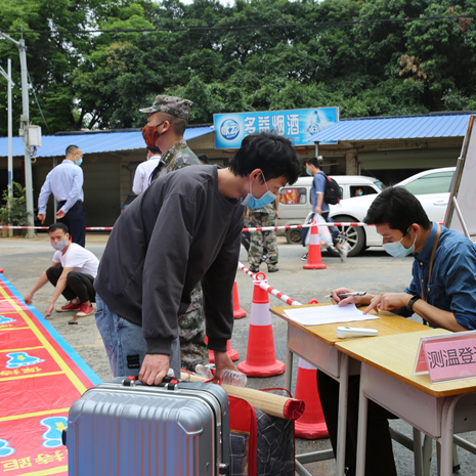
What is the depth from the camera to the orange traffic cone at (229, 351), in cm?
464.8
